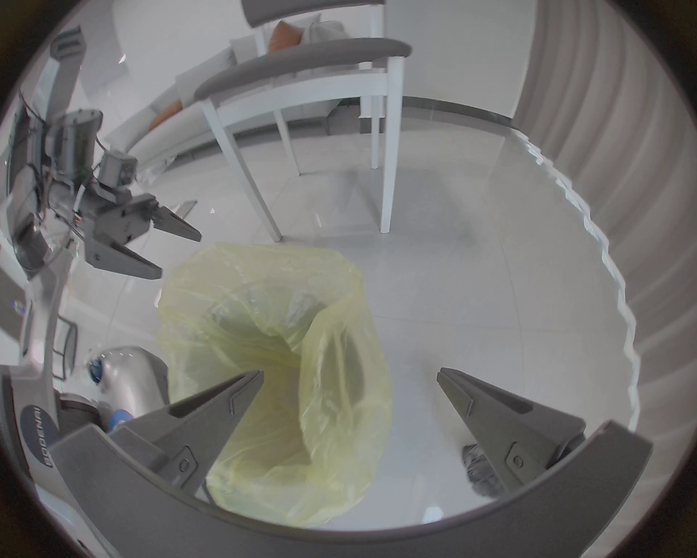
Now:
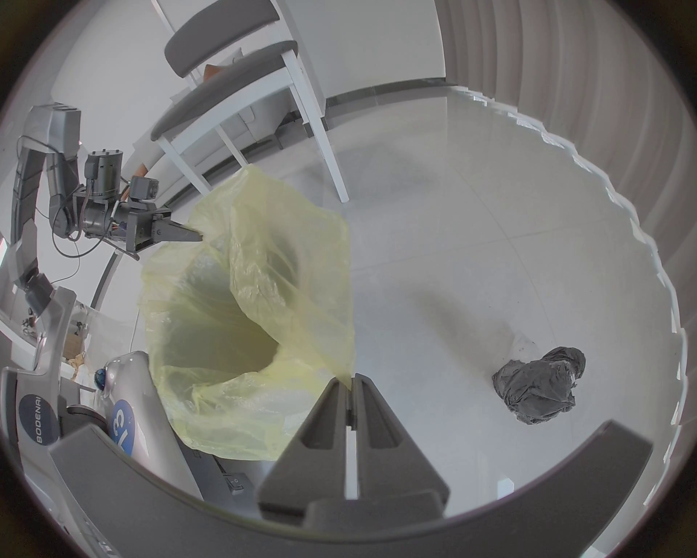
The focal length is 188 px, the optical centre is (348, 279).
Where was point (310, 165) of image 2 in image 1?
[355, 169]
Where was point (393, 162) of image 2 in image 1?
[442, 203]
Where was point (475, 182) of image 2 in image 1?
[511, 258]
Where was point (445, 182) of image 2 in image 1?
[485, 248]
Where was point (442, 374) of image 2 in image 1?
[425, 436]
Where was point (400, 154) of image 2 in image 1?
[451, 195]
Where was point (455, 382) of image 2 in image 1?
[433, 445]
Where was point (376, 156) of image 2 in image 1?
[426, 188]
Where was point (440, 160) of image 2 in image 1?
[487, 219]
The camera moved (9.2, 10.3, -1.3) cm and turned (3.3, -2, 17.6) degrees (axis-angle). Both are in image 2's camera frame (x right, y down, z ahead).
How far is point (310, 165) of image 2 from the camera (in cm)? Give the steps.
In image 1: (355, 169)
Lens distortion: too large to triangulate
Depth: about 76.9 cm
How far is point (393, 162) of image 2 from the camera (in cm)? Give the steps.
In image 1: (442, 203)
Lens distortion: too large to triangulate
Depth: about 60.5 cm
